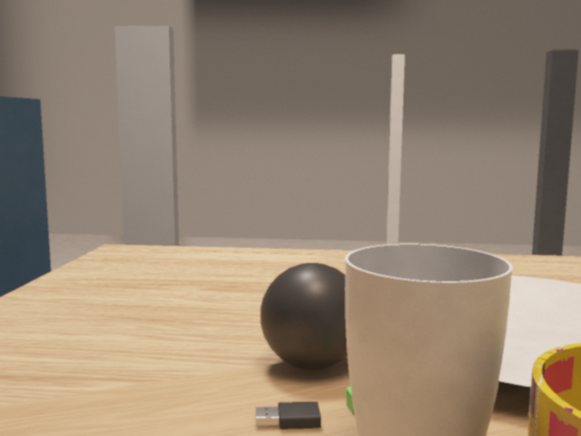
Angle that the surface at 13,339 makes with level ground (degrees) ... 0 deg
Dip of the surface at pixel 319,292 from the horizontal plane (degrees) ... 49 deg
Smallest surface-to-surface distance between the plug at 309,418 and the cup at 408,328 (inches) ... 0.9 in
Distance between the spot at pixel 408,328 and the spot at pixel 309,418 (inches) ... 3.8 in
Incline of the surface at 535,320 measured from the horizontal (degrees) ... 0 deg
